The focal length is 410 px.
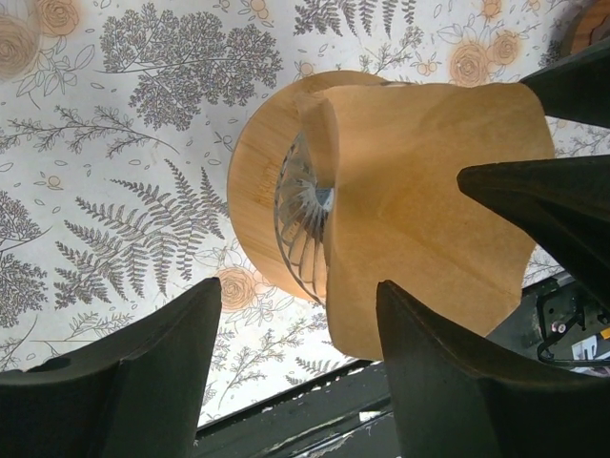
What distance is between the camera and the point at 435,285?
0.171 m

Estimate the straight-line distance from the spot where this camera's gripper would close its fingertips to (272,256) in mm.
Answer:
59

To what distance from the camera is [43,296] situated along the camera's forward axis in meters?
0.314

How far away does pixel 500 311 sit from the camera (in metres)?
0.163

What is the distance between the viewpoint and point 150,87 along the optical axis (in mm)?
306

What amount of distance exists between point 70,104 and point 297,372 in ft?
0.957

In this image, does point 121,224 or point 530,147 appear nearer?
point 530,147

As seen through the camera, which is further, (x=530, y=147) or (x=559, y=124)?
(x=559, y=124)

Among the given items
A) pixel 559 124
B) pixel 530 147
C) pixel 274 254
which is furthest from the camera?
pixel 559 124

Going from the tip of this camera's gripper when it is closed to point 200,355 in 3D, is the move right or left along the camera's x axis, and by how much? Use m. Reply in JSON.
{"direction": "left", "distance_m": 0.029}

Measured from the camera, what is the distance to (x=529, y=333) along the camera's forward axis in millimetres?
450

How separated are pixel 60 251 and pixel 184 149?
4.82 inches

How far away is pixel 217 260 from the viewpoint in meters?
0.344

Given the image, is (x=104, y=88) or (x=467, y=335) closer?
(x=467, y=335)

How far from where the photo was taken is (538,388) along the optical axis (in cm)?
4.9

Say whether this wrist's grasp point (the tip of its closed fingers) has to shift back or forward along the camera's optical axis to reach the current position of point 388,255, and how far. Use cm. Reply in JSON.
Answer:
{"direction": "forward", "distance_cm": 2.6}

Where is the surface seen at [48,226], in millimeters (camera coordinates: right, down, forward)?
(-193, -2, 305)

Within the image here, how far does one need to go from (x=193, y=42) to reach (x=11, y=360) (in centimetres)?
28.3

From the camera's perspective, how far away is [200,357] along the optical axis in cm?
12.3

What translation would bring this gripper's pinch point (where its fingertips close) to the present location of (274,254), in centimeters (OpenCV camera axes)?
(-1.3, -0.8, 5.7)

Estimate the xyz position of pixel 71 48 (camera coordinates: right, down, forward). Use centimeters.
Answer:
(-16.5, -12.7, 28.8)

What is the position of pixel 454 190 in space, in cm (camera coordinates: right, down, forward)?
(6.0, -1.5, 16.3)

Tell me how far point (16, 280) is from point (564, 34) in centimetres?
52.5

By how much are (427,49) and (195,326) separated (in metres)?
0.333

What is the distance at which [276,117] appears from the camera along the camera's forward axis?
0.638ft

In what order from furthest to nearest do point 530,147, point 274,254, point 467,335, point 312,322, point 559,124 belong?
1. point 559,124
2. point 312,322
3. point 274,254
4. point 530,147
5. point 467,335

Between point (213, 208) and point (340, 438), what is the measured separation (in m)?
0.263
